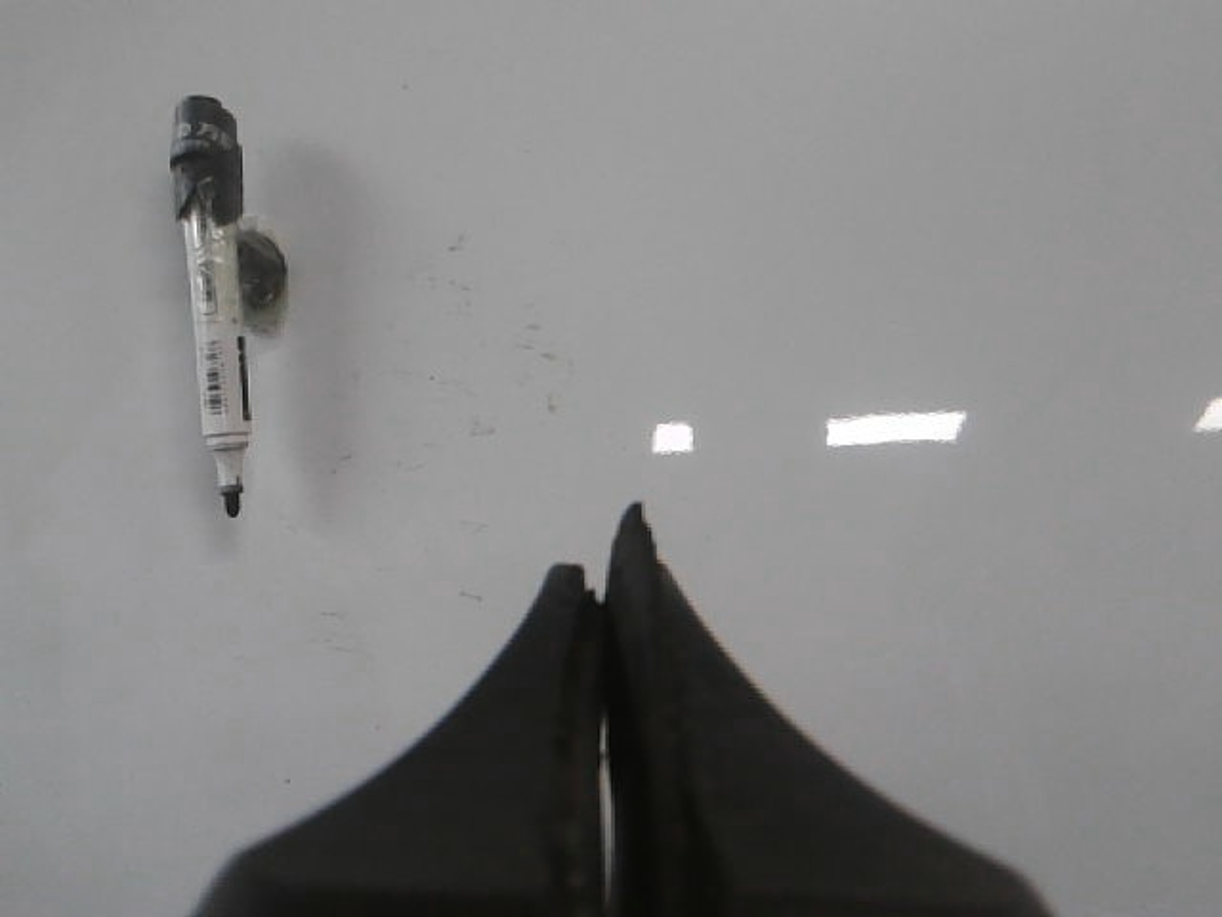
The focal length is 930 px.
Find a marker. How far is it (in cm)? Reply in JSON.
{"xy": [205, 153], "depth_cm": 31.0}
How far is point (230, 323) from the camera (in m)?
0.311
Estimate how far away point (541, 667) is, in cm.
9.4
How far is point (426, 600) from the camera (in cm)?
32.5
